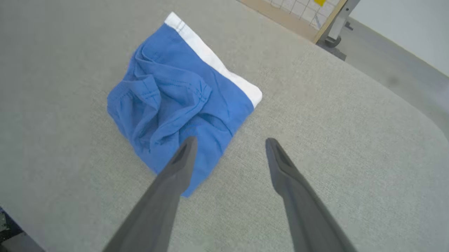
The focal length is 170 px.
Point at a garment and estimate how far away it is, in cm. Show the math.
Position in the image: (178, 99)
Endpoints: (129, 62), (225, 147)
Size in the image = √((225 - 129)² + (147 - 62)²) = 128 px
Real size ≈ 14.5 cm
Depth = focal length · real size / size in the image = 170 · 14.5 / 128 = 19.3 cm
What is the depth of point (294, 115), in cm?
25.4
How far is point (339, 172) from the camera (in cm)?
23.2
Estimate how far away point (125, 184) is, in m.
0.208
